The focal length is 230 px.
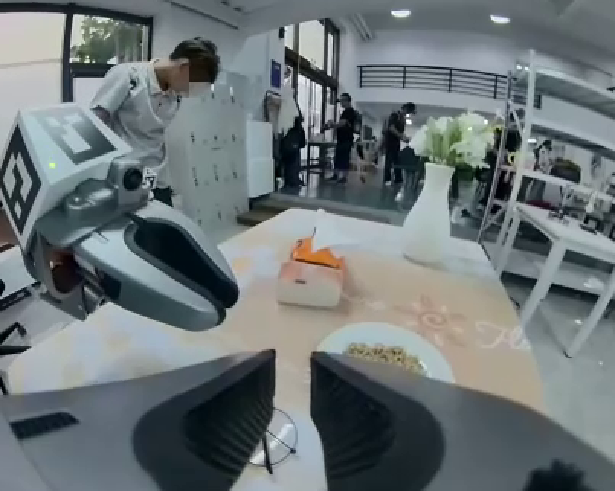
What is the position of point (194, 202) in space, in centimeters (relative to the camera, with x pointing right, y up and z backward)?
(-120.3, 46.1, -225.5)

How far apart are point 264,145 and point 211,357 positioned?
3108 mm

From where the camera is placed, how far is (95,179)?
12.0 cm

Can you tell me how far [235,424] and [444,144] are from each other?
0.47 metres

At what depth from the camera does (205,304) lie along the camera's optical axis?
0.434 ft

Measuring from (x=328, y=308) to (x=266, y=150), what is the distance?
3053 mm

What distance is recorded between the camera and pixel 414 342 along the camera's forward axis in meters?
0.25

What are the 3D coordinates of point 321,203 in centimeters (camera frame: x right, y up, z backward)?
(18.8, 56.7, -305.6)

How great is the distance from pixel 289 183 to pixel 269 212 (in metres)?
0.85

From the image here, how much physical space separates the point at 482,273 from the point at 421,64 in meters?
4.93

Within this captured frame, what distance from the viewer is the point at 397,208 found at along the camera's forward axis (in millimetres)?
2980

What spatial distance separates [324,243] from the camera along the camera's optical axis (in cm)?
32.1

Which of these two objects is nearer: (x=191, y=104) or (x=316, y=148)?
(x=191, y=104)

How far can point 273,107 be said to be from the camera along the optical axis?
303.1 centimetres

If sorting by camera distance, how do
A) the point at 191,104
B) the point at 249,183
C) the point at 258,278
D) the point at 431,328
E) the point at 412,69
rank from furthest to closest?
the point at 412,69 > the point at 249,183 > the point at 191,104 > the point at 258,278 > the point at 431,328

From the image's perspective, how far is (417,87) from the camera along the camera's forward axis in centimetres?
361.0

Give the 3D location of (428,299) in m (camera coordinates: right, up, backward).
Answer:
(0.197, -0.089, -0.348)

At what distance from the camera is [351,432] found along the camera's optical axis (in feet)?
0.24

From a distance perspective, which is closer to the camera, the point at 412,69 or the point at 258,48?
the point at 258,48

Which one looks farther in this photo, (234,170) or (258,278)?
(234,170)

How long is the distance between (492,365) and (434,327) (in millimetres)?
92

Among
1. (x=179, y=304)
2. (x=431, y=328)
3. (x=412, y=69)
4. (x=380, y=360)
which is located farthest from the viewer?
(x=412, y=69)

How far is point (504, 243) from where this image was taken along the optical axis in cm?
162.7
